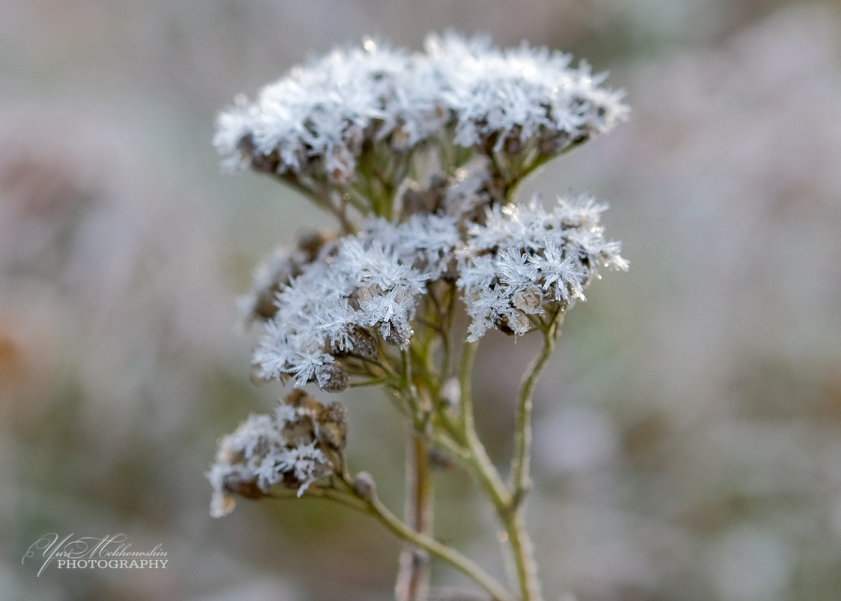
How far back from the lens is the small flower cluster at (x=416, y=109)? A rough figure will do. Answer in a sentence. From where the picture was taken, the small flower cluster at (x=416, y=109) is about 14 cm away.
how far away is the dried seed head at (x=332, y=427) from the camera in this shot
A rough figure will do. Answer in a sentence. The range from the camera to the dried seed head at (x=332, y=427) is 13 cm.
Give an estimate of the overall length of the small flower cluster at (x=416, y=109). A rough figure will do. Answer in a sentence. In real life, the small flower cluster at (x=416, y=109) is about 5 cm long.
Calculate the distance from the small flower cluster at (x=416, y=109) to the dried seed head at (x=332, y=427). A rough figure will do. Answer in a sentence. The segment joining the small flower cluster at (x=416, y=109) and the dried seed head at (x=332, y=427) has a length of 4 cm.
